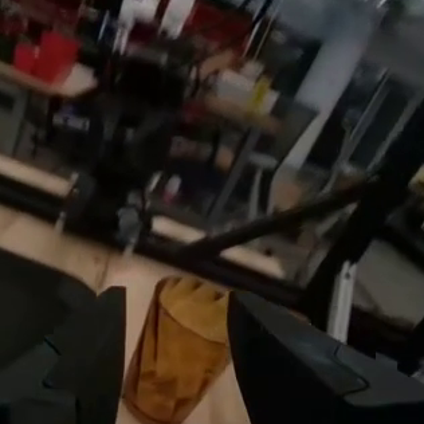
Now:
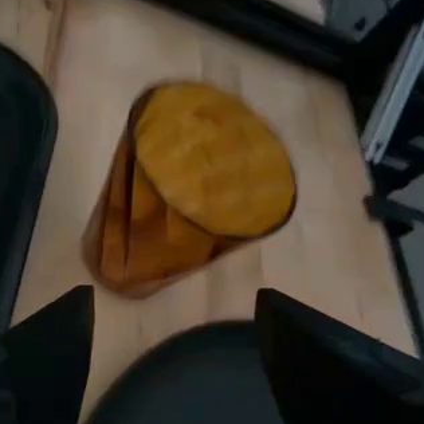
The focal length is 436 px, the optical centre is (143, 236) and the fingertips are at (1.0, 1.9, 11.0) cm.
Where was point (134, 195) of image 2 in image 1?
[161, 332]
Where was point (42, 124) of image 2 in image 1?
[94, 301]
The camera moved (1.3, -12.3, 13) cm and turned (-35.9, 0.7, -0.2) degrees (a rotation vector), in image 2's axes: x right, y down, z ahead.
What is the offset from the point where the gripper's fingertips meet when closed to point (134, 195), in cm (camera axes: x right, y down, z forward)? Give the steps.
Same point in image 1: (161, 332)
Lens distortion: small
Without the rotation = (161, 332) rotated by (35.9, -0.7, 0.2) degrees = (157, 47)
Disparity in y = 47 − 195 = -148 px
Pixels from centre = 47 − 236 = -189 px
Depth = (focal length × move down − pixels from centre × move ahead) / disparity = (436 × (-12.3) − (-189) × 13) / (-148) = (-5362.8 − (-2457)) / (-148) = -2905.8 / (-148) = 19.6 cm
Right of the camera = (x − centre x) × depth / focal length = (134 − 143) × 19.6 / 436 = -0.4 cm
Down from the camera = (y − centre y) × depth / focal length = (195 − 236) × 19.6 / 436 = -1.8 cm
From the fingertips = (right, down, depth) − fingertips = (-0.4, -1.8, 19.6) − (1.0, 1.9, 11.0) = (-1.4, -3.7, 8.6) cm
Between the fingers? no
